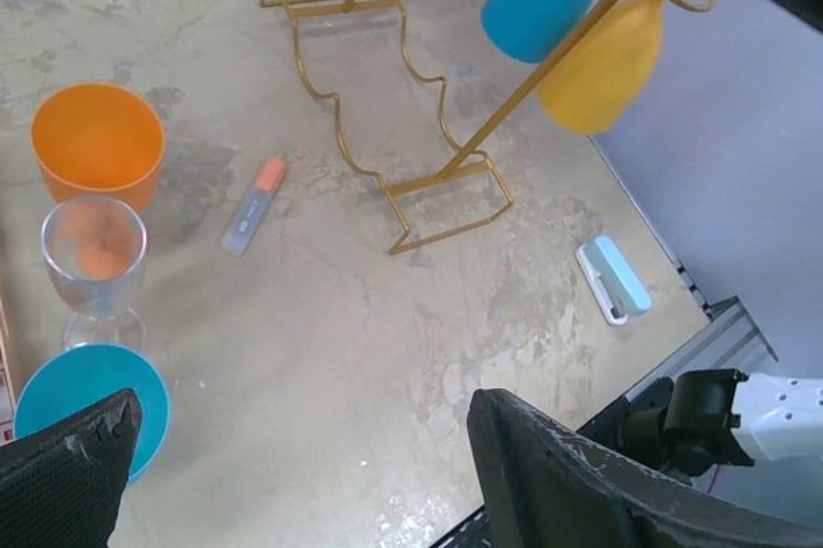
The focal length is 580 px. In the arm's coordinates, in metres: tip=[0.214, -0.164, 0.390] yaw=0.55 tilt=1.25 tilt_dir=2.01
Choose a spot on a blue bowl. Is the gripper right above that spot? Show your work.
Blue bowl: at (96, 370)
Spot straight below the gripper: (184, 500)
Gap right in the picture: about -0.071 m
Gap up in the picture: about 0.061 m
Picture right, in the arm's axes = (cos(yaw), sin(yaw)) = (cos(0.55), sin(0.55)) = (0.853, 0.523)
Picture up, in the arm's axes = (-sin(yaw), cos(yaw)) = (-0.523, 0.853)
Move = gap right * picture right + gap up * picture up = -0.071 * (0.853, 0.523) + 0.061 * (-0.523, 0.853) = (-0.092, 0.015) m
New position = tip + move = (0.214, -0.164) + (-0.092, 0.015) = (0.122, -0.149) m
Distance to move = sqrt((-0.092)^2 + 0.015^2) = 0.093 m
Lined up (within 0.02 m)? 0.093 >= 0.02, so no
